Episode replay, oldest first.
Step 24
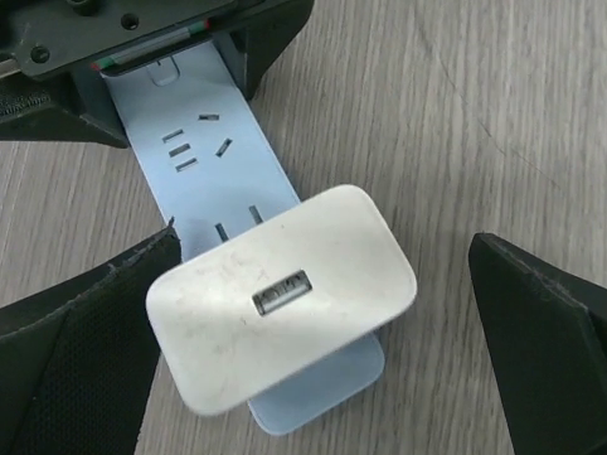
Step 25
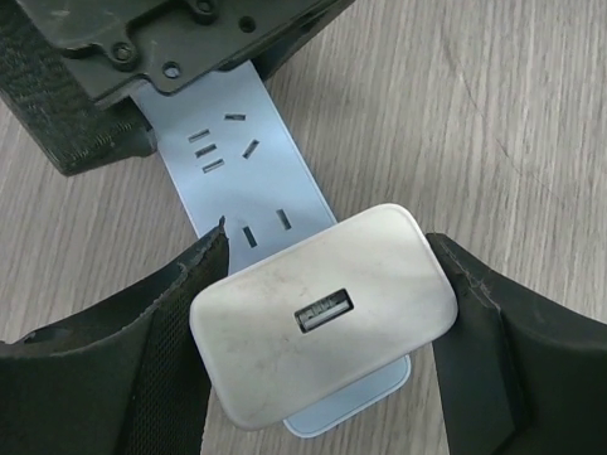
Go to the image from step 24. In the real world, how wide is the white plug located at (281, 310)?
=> 2.8 cm
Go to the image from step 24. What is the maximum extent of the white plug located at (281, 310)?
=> About 4.9 cm.
